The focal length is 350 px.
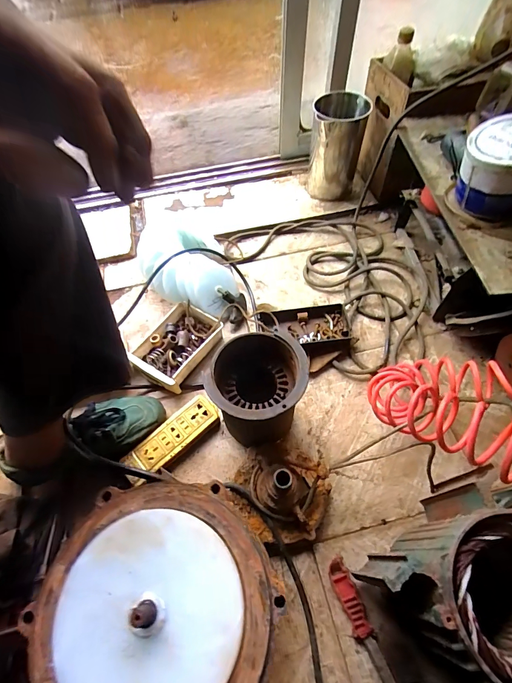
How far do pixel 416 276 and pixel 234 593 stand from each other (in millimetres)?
789

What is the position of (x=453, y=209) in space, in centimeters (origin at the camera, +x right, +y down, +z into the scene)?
(34.0, -22.8, 61.8)

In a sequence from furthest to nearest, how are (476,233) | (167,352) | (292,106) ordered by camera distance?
(292,106) → (167,352) → (476,233)

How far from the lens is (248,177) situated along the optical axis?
100.1 cm

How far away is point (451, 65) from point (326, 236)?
0.42 m

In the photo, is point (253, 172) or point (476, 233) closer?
point (476, 233)

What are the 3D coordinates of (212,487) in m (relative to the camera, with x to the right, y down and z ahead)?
(-0.032, 0.105, 0.250)

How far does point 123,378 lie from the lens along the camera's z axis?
504 mm

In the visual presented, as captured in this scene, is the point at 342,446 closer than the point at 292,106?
Yes

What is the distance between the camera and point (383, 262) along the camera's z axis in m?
0.85

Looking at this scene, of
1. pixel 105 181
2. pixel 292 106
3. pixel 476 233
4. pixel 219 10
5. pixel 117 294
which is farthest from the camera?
pixel 219 10

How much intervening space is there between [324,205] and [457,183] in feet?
1.22

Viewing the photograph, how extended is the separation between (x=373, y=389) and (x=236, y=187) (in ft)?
2.31

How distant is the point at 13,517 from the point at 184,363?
35.6cm

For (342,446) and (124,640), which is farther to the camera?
(342,446)

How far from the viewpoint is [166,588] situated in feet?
0.69

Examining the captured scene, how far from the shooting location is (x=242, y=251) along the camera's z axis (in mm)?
876

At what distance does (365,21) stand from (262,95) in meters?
0.48

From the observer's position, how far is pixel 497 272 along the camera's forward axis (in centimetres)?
53.1

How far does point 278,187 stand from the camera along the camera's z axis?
1.00 metres

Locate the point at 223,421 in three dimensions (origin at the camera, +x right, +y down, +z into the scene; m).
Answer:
(-0.060, 0.148, 0.642)

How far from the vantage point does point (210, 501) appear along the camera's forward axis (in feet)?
0.80

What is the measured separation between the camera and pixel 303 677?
0.46 meters
